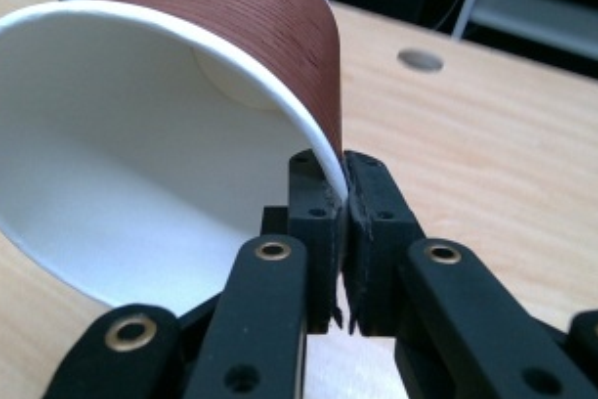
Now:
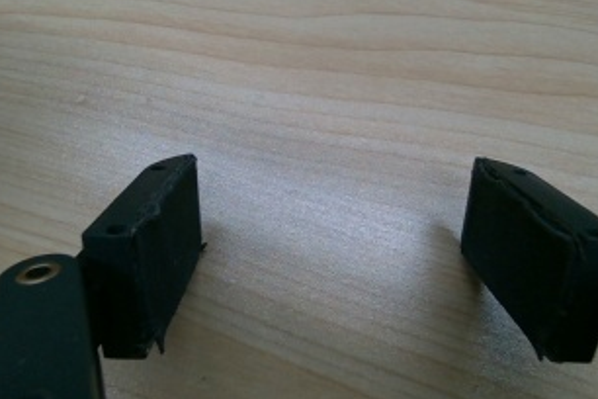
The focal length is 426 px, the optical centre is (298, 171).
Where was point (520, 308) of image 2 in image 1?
on the gripper
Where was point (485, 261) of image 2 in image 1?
on the gripper
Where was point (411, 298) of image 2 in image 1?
out of view
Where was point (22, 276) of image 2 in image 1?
on the gripper
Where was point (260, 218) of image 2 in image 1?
out of view
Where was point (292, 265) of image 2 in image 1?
out of view
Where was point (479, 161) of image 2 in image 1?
on the gripper
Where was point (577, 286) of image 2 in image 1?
on the gripper
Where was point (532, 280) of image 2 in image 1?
on the gripper
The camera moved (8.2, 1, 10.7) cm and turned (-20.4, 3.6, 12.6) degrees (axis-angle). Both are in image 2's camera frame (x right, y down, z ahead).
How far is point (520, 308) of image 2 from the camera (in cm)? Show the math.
Match in image 1: it moves with the camera, so can't triangulate
Estimated depth ≈ 7.3 cm
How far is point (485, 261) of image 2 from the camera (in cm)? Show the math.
Match in image 1: it moves with the camera, so can't triangulate
Estimated depth ≈ 8.4 cm
